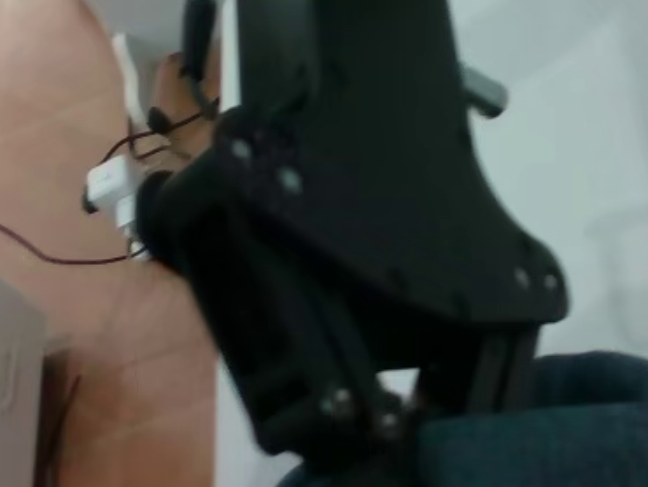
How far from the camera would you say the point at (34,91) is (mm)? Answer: around 2149 mm
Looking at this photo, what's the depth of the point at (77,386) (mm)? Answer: around 1659 mm
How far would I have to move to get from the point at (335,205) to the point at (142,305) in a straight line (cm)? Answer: around 155.6 cm
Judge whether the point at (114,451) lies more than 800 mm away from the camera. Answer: yes
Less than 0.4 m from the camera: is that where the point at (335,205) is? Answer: yes
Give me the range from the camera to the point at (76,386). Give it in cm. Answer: around 166.0 cm
